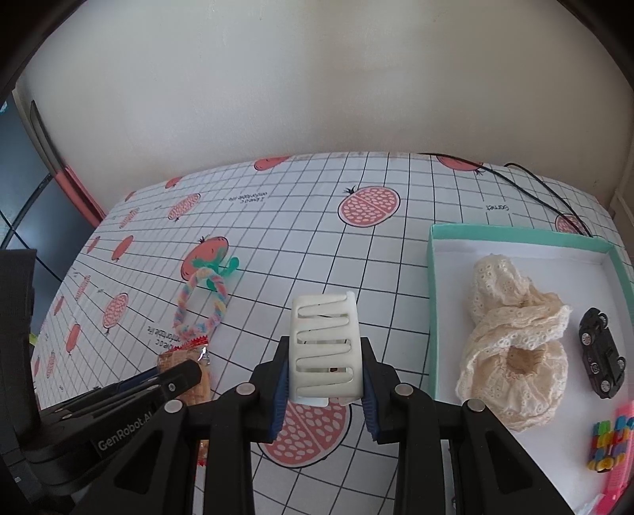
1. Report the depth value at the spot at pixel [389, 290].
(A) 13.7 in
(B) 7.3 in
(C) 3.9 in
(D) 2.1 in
(B) 7.3 in
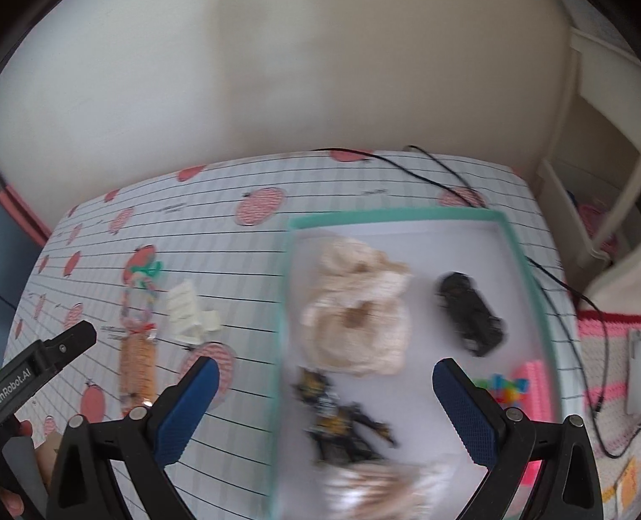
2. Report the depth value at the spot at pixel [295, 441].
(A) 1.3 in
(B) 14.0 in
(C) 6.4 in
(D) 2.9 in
(C) 6.4 in
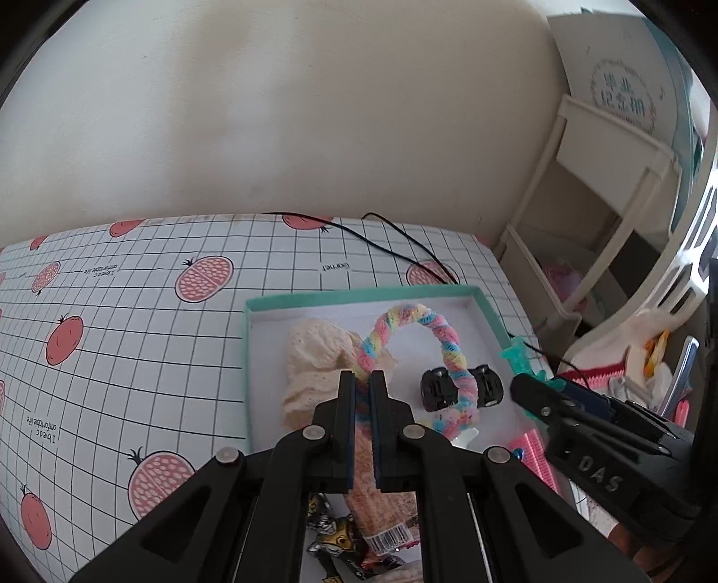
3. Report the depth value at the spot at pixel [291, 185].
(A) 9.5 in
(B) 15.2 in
(B) 15.2 in
